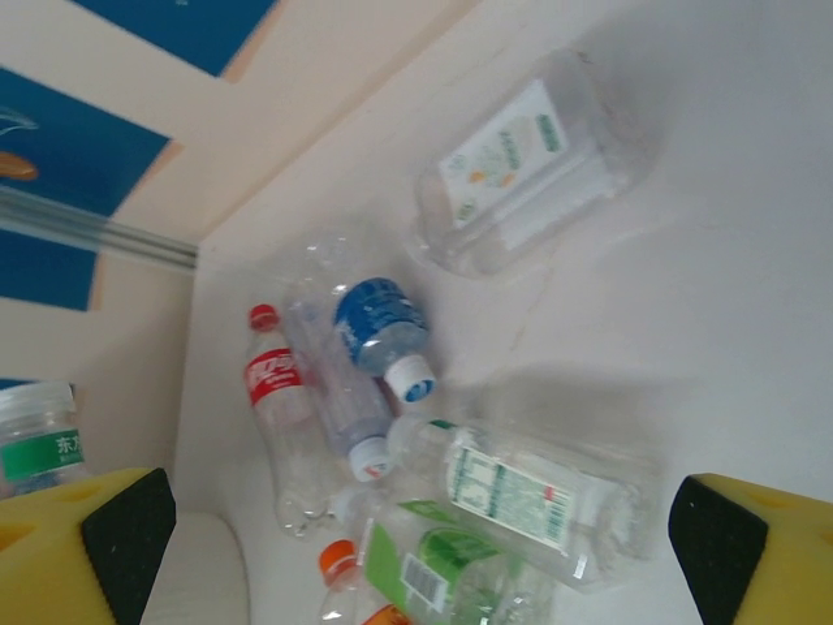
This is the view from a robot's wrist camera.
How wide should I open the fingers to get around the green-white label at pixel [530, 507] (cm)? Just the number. 2.8
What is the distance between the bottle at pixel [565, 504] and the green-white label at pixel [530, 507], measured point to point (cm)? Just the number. 1.9
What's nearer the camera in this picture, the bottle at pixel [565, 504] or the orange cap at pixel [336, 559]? bottle
